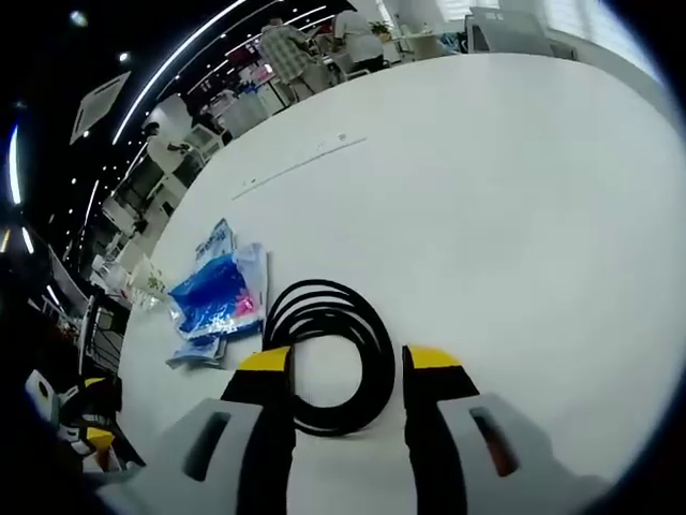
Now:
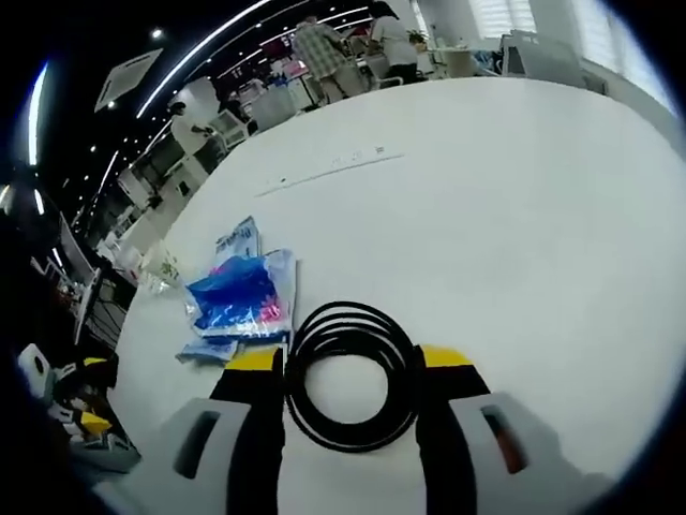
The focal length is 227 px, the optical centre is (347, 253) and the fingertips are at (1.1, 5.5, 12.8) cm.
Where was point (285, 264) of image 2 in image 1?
[256, 257]
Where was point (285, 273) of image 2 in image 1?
[256, 265]
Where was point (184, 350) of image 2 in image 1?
[174, 356]
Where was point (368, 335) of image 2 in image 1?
[340, 313]
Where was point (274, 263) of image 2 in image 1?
[244, 256]
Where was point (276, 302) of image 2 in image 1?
[248, 293]
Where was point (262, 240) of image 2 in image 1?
[236, 240]
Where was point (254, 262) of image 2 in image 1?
[225, 258]
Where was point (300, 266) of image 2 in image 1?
[271, 259]
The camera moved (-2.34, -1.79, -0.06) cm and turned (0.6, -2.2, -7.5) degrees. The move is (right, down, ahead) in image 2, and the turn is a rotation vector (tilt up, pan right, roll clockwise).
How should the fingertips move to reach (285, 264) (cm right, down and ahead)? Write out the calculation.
In image 1: (256, 257)
Lens distortion: too large to triangulate
Depth ≈ 23.3 cm
Right of the camera ≈ -6.5 cm
Down from the camera ≈ 1.2 cm
From the fingertips = (right, down, depth) − fingertips = (-6.5, 1.2, 23.3) − (1.1, 5.5, 12.8) = (-7.6, -4.3, 10.5) cm
Between the fingers? no
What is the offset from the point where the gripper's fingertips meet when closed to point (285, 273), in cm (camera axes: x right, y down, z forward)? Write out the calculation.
In image 1: (256, 265)
Lens distortion: too large to triangulate
Depth ≈ 22.6 cm
Right of the camera ≈ -6.3 cm
Down from the camera ≈ 2.1 cm
From the fingertips = (right, down, depth) − fingertips = (-6.3, 2.1, 22.6) − (1.1, 5.5, 12.8) = (-7.4, -3.4, 9.8) cm
Between the fingers? no
